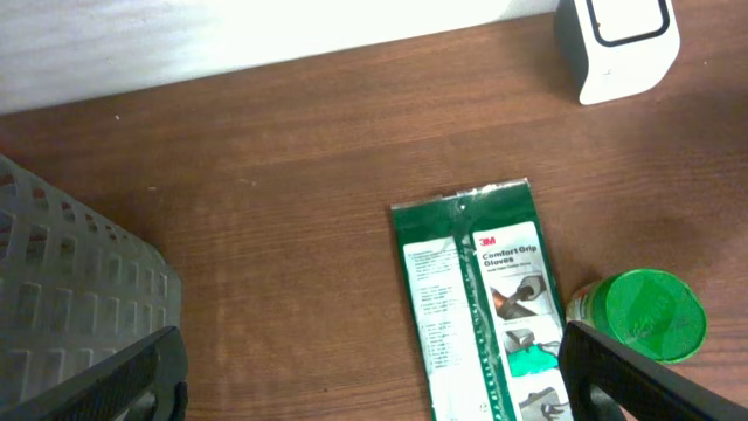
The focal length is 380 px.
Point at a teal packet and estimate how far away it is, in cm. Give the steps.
Position in the image: (471, 247)
Endpoints: (416, 325), (558, 296)
Apparent span = √((558 − 416)² + (325 − 296)²) = 145 px
Physical span ≈ 13.3 cm
Depth = focal length × physical span / apparent span = 380 × 13.3 / 145 = 34.9 cm
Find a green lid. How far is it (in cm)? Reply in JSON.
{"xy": [648, 310], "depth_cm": 27.2}
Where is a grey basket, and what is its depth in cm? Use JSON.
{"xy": [91, 285], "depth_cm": 25.9}
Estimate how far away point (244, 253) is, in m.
0.411
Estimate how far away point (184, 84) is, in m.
0.500
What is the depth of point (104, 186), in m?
0.460
